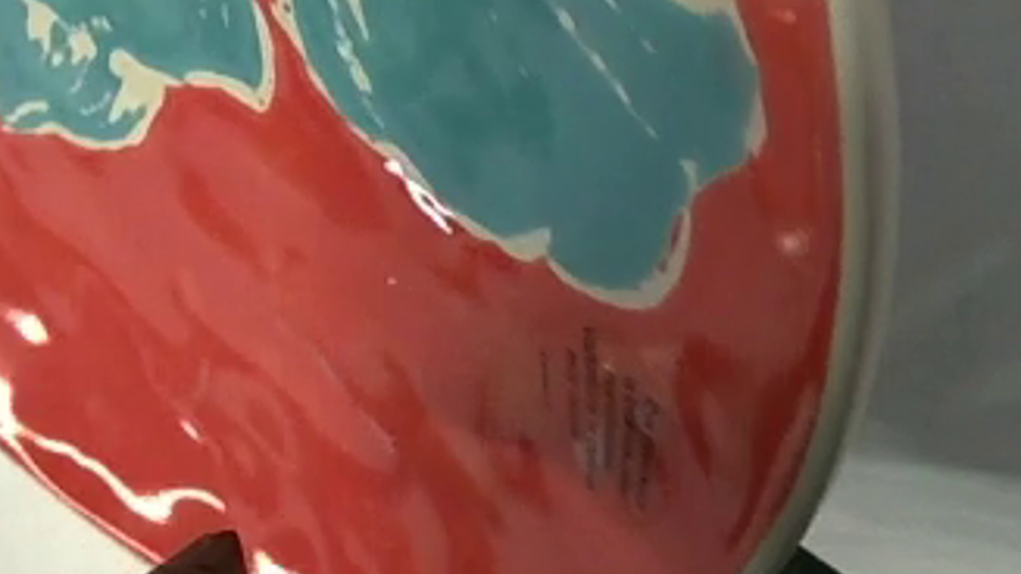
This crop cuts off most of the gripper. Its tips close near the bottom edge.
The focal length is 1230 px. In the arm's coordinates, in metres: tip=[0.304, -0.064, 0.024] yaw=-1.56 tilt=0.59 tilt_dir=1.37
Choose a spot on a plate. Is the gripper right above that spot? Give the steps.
Plate: at (307, 54)
Spot straight below the gripper: (498, 548)
Offset right in the picture ~ -0.030 m
Offset up in the picture ~ 0.053 m
Picture right, in the arm's axes = (cos(yaw), sin(yaw)) = (cos(-1.56), sin(-1.56)) = (0.011, -1.000)
Picture up, in the arm's axes = (-sin(yaw), cos(yaw)) = (1.000, 0.011)
Move = offset right * picture right + offset up * picture up = -0.030 * (0.011, -1.000) + 0.053 * (1.000, 0.011) = (0.053, 0.031) m
Goal = tip + move = (0.304, -0.064) + (0.053, 0.031) = (0.357, -0.033) m
Distance to move = sqrt(0.053**2 + 0.031**2) = 0.061 m
Lined up (within 0.02 m)? 0.061 >= 0.02, so no
